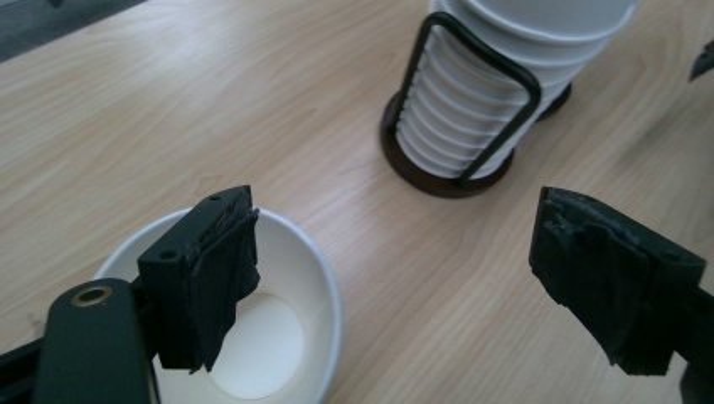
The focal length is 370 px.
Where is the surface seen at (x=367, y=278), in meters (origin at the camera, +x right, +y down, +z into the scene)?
(0.007, 0.051, 0.244)

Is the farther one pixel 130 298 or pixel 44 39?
pixel 44 39

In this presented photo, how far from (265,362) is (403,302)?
93 mm

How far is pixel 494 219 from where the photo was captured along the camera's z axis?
0.272 metres

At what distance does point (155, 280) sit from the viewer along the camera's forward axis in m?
0.066

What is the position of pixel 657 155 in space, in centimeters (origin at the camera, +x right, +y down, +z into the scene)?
(26.1, -4.1, 31.5)

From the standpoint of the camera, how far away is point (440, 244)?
0.851 feet

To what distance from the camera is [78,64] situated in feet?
0.962

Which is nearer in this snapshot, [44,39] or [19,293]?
[19,293]

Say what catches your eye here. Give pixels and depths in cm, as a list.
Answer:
- cup (278, 335): 21.9 cm

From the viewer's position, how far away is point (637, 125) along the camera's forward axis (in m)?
0.328

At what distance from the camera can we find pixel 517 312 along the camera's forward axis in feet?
0.802

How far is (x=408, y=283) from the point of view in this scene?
24.5 cm

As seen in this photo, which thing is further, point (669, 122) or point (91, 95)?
point (669, 122)

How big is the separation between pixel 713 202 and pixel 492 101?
0.833 feet

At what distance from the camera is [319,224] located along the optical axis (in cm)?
25.7

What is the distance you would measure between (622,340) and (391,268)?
0.181m

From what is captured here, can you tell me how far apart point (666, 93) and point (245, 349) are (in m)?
0.432
